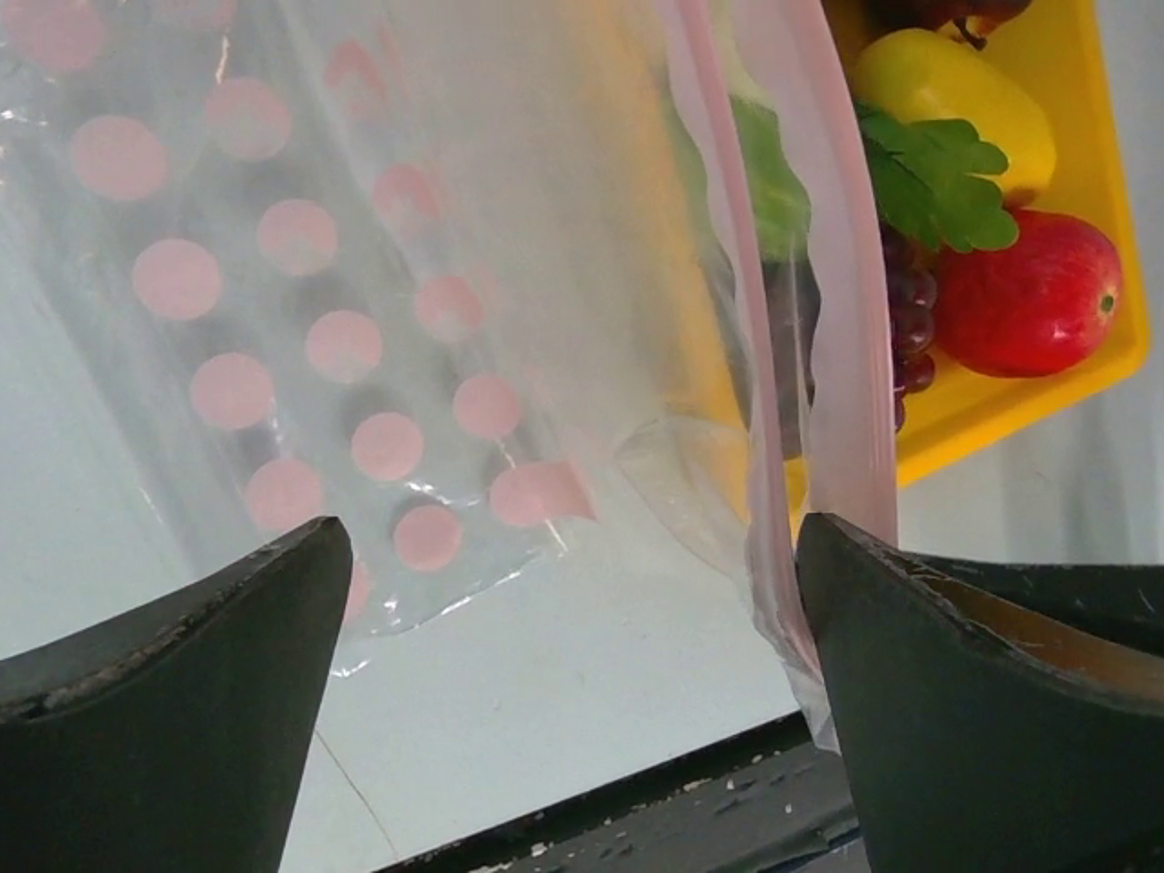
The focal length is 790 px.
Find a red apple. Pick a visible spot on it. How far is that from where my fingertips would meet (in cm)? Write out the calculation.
Where the fingertips would meet: pixel (571, 538), depth ≈ 14.9 cm
Red apple: pixel (1026, 295), depth ≈ 34.0 cm
Forward = object depth - fingertip depth = 34.0 - 14.9 = 19.1 cm
Right of the fingertips ≈ 19.7 cm
Down from the fingertips ≈ -8.1 cm
Total distance = √(forward² + right² + down²) = √(19.1² + 19.7² + (-8.1)²) = 28.6 cm
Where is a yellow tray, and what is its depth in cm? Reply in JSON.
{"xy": [973, 408], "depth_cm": 35.7}
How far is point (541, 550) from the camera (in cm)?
32.7
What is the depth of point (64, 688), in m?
0.072
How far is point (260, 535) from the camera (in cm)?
28.5
